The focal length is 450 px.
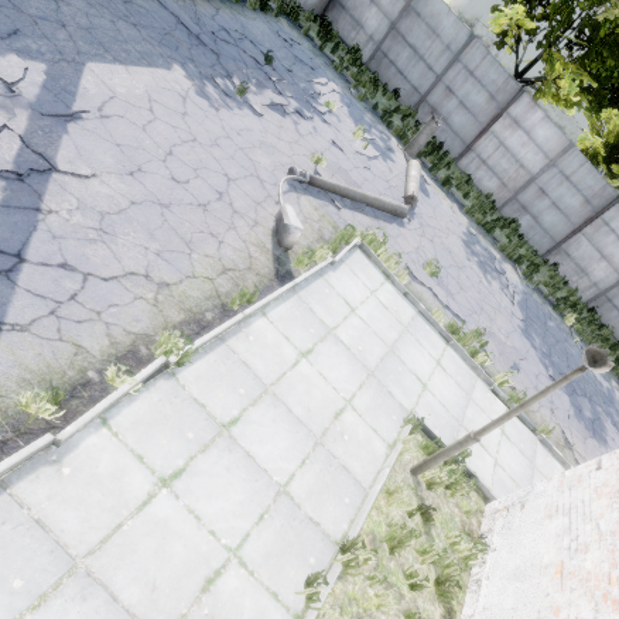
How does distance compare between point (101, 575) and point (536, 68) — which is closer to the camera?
point (101, 575)

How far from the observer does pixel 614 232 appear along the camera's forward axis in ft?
60.5

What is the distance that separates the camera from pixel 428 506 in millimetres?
6206

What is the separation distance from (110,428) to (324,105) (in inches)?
495

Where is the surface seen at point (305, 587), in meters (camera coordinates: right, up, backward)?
(-0.03, -3.03, -4.66)

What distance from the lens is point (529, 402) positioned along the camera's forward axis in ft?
17.3

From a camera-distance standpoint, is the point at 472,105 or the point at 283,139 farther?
the point at 472,105

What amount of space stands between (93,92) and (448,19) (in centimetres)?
1624

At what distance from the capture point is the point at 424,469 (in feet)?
21.6

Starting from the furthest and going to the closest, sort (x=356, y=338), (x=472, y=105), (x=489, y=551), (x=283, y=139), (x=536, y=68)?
1. (x=536, y=68)
2. (x=472, y=105)
3. (x=283, y=139)
4. (x=356, y=338)
5. (x=489, y=551)

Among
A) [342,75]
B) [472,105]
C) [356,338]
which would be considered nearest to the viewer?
[356,338]

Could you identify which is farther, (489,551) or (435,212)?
(435,212)

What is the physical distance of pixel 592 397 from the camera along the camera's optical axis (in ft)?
44.7

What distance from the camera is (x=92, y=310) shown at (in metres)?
5.42

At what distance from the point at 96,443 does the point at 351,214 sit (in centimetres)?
818

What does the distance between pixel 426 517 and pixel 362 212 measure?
7.63 meters

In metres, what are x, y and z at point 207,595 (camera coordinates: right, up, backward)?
(-0.97, -2.73, -4.12)

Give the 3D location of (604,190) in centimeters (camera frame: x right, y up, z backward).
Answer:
(1203, 480, -1831)

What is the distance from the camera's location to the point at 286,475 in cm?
546

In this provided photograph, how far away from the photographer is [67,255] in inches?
225

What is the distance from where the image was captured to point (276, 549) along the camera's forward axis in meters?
4.79

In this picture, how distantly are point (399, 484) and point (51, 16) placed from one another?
978 centimetres

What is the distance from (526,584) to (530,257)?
1543 cm
